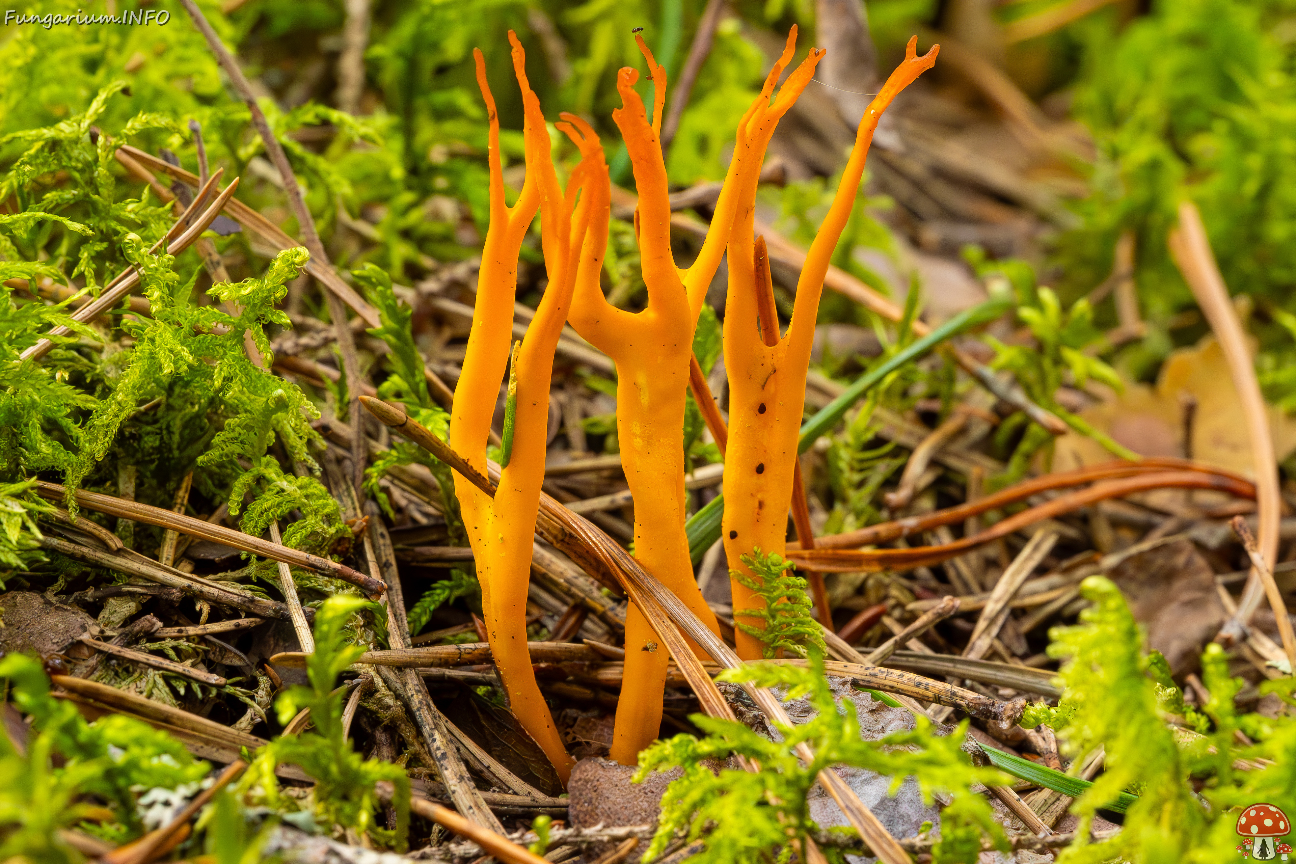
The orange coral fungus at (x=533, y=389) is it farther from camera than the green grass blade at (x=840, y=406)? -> no
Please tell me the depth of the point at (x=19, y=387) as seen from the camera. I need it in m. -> Depth: 0.093 metres.
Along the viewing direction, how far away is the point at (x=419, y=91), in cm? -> I'd estimate 14.7 centimetres.
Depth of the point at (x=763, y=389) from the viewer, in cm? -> 8.9 centimetres, roughly.
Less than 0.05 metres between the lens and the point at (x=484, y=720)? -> no
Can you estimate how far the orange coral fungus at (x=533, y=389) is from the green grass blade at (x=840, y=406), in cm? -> My estimate is 3.8 centimetres.
